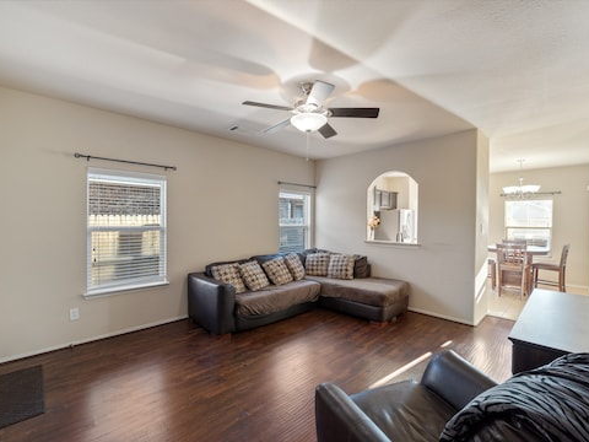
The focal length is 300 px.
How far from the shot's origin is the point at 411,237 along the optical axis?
6032 millimetres

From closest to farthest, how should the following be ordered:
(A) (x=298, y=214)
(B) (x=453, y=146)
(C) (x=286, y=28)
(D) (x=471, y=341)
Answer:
(C) (x=286, y=28) → (D) (x=471, y=341) → (B) (x=453, y=146) → (A) (x=298, y=214)

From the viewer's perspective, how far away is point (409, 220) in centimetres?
591

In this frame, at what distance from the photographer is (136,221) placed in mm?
3593

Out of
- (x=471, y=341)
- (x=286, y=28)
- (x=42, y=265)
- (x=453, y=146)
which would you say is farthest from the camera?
(x=453, y=146)

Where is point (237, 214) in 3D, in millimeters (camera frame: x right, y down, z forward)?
(-886, -103, 4588)

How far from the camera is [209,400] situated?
2.25 metres

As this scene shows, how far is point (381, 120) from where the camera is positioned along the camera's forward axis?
140 inches

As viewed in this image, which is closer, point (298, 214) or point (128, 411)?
point (128, 411)

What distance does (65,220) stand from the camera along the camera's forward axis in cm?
307

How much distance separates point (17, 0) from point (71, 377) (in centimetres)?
275

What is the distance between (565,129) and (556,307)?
3.00 meters

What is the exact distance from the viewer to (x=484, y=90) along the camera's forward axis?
2708mm

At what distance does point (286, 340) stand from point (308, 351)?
0.36 m

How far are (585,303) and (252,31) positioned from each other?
2.96 meters

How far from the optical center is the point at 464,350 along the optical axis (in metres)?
3.25

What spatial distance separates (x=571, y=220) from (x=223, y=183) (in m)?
7.15

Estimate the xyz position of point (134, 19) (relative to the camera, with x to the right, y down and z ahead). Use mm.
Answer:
(-976, -1226, 1795)

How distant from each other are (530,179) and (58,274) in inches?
348

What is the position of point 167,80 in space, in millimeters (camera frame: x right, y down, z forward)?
(-1108, -1221, 2575)

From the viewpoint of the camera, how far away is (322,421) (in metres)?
1.34

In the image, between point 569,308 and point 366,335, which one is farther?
point 366,335

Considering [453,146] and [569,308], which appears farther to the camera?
[453,146]
